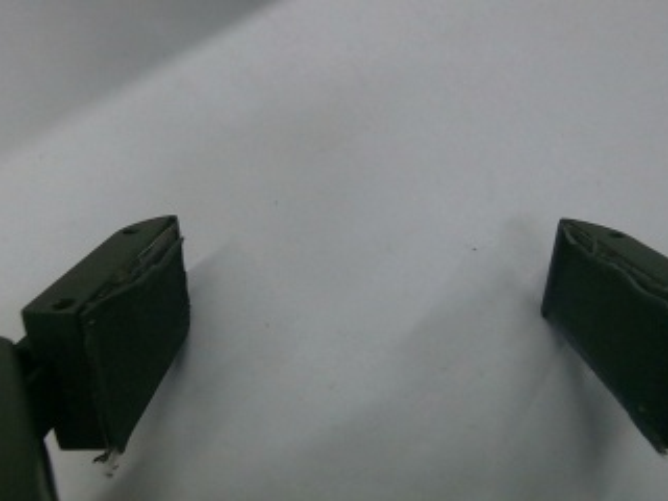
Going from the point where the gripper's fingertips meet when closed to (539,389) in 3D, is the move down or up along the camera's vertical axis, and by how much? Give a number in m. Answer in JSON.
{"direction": "down", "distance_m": 0.027}

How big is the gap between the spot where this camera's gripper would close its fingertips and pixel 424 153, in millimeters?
32

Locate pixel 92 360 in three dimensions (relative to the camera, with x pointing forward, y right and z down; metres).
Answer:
(0.061, -0.033, 0.015)

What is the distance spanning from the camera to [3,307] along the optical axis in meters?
0.101

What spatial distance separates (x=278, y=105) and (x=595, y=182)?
8.8 centimetres

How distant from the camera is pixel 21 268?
105mm

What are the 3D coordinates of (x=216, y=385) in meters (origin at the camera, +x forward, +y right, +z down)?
(0.095, -0.025, 0.028)

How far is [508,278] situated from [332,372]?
46mm

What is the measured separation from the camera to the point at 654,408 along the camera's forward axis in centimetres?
6.4

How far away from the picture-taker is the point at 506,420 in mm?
92

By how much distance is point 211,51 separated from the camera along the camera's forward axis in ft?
0.446

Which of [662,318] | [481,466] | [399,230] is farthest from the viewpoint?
[399,230]

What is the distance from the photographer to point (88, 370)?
0.200 feet

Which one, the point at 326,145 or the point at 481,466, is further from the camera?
the point at 326,145

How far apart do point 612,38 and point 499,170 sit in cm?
6.7

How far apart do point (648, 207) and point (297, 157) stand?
91mm

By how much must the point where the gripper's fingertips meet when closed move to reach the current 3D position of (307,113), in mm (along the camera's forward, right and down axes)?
(14, -18, -40)

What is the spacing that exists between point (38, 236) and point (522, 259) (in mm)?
116

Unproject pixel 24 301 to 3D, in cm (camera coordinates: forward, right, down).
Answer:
(10.1, -6.9, 1.1)

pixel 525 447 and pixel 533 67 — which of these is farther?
pixel 533 67

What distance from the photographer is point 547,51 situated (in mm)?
137

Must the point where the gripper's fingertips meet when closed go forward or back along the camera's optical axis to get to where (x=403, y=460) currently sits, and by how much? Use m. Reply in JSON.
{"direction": "back", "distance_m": 0.023}

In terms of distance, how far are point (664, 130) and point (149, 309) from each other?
0.139m

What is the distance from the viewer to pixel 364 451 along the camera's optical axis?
0.089 meters

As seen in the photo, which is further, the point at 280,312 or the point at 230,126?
the point at 230,126

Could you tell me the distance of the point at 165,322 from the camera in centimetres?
8.1

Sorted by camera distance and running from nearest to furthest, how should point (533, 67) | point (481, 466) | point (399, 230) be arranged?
point (481, 466)
point (399, 230)
point (533, 67)
